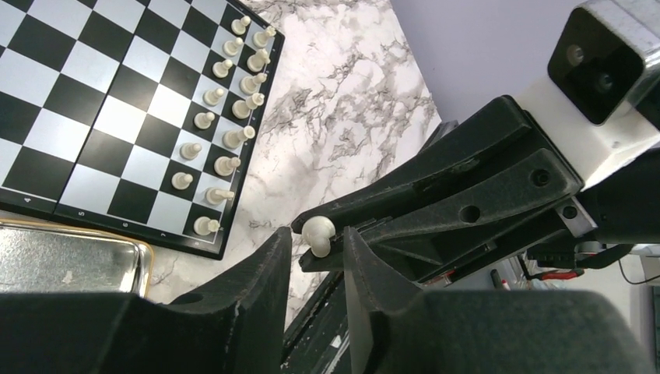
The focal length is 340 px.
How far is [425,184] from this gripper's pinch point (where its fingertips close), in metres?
0.060

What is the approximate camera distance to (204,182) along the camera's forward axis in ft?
1.080

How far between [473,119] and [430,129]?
20.86 inches

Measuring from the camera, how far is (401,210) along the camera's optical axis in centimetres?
16.9

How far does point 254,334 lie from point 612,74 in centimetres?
16.4

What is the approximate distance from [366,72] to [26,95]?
0.432 metres

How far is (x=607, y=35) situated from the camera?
0.424 ft

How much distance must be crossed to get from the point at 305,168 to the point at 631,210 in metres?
0.330

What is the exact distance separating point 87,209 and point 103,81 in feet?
0.352

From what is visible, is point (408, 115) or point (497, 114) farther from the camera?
point (408, 115)

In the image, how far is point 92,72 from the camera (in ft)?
0.895

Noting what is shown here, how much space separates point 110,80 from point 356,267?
0.292 metres

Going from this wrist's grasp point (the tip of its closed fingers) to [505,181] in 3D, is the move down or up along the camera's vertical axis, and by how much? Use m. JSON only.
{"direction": "up", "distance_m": 0.023}

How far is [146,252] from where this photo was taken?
29.3cm

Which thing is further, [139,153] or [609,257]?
[139,153]

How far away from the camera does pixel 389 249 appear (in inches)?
6.69

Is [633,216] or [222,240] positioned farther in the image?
[222,240]

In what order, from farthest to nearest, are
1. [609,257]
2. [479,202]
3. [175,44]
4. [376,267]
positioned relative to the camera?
[175,44] > [609,257] > [479,202] > [376,267]

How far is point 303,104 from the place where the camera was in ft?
1.478

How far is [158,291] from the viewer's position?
0.307 metres

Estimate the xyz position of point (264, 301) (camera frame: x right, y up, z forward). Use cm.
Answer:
(-1.7, -2.7, 8.2)

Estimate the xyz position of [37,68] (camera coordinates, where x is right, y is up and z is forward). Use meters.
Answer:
(-0.221, 0.092, 0.250)

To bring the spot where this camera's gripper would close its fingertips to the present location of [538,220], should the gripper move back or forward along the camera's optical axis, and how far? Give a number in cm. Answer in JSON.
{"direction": "forward", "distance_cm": 2.1}

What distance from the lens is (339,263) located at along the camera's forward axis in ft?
0.530

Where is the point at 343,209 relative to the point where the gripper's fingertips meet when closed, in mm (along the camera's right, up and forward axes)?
(12, 10, 14)

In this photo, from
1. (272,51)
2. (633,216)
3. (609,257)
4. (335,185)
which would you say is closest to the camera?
(633,216)

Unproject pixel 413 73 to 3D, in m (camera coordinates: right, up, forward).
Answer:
(0.157, 0.228, 0.654)
